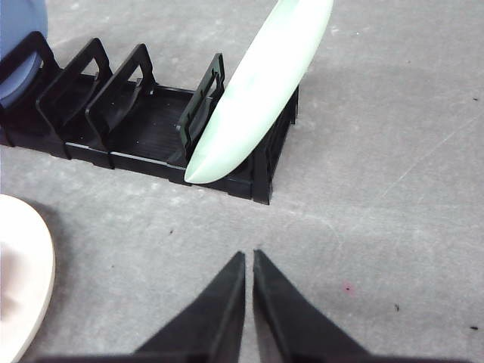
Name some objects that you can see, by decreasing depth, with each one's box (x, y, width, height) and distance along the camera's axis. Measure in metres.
- black dish rack: [0, 32, 299, 172], 0.354 m
- blue plate: [0, 0, 47, 107], 0.348 m
- white plate: [0, 194, 55, 169], 0.306 m
- white plate: [185, 0, 148, 184], 0.185 m

